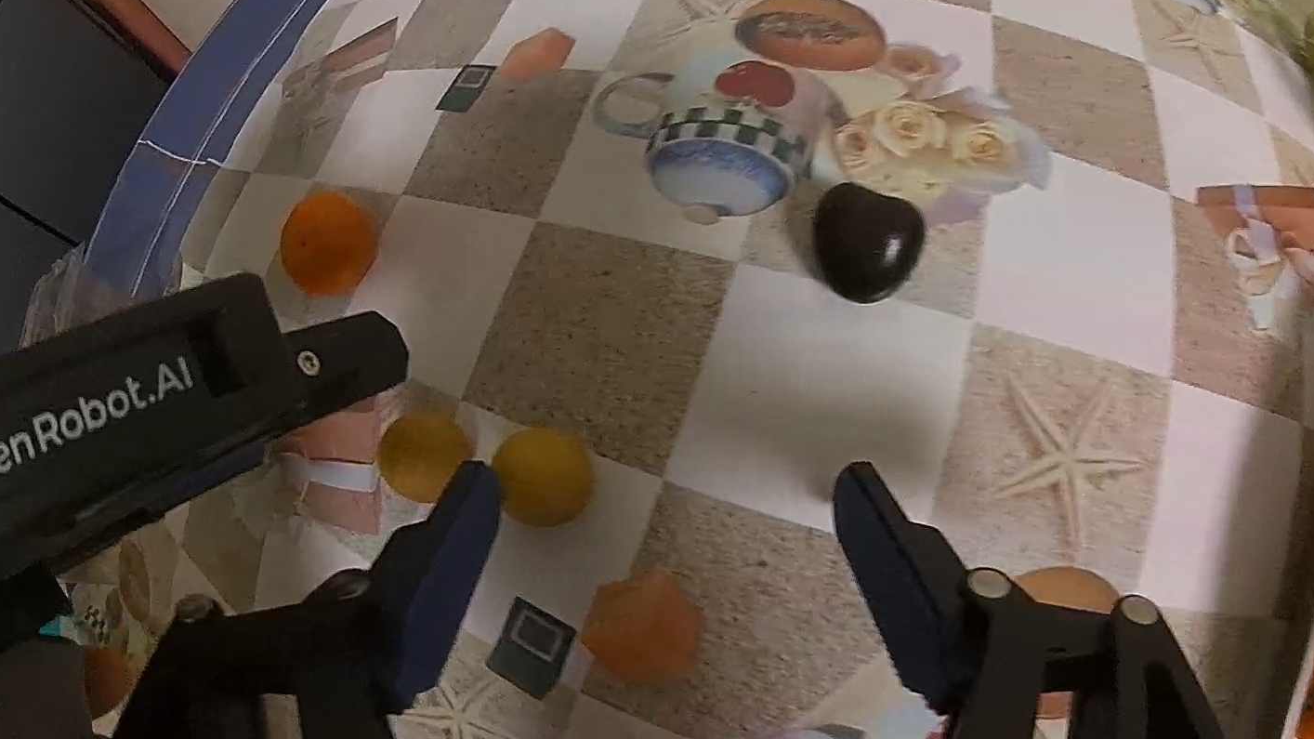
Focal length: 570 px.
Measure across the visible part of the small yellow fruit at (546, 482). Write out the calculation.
Real span ≈ 2.5 cm
Edge pixels: (530, 428), (559, 524)
Apparent span = √((559 − 530)² + (524 − 428)²) = 100 px
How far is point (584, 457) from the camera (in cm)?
13.9
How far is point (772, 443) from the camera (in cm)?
13.6
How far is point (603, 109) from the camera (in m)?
0.184
